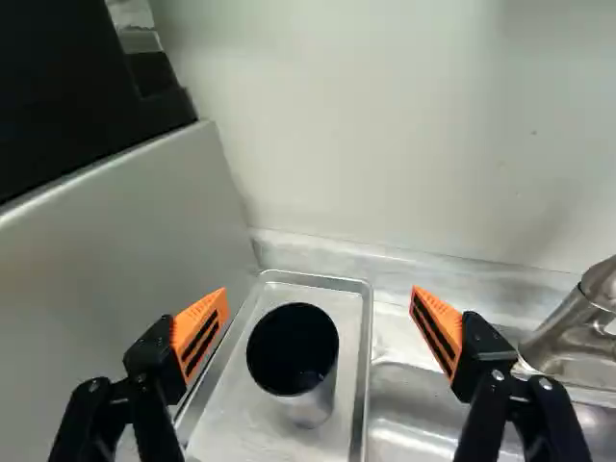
Which is further into the scene, the black cup at (294, 360) or the metal tray at (346, 333)? Return JSON.

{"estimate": "metal tray"}

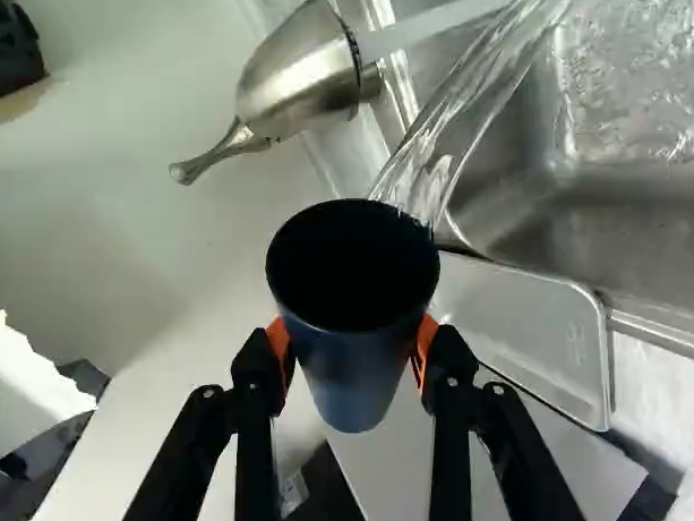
Which is further into the scene, the surface at (573, 254) or the surface at (228, 271)? Return JSON.

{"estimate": "surface at (228, 271)"}

